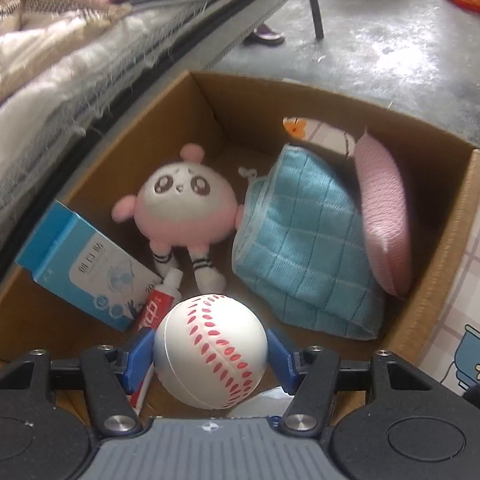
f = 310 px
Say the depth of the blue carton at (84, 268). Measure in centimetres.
Roughly 25.1 centimetres.

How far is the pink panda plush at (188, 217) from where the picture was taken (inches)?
Its depth is about 10.1 inches.

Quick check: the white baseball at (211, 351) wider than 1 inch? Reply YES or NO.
YES.

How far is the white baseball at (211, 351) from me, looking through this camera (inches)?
I'd estimate 4.4 inches.

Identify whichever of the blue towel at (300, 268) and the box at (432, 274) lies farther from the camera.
The blue towel is the more distant one.

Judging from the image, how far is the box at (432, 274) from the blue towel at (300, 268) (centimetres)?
Looks like 12.2 centimetres.

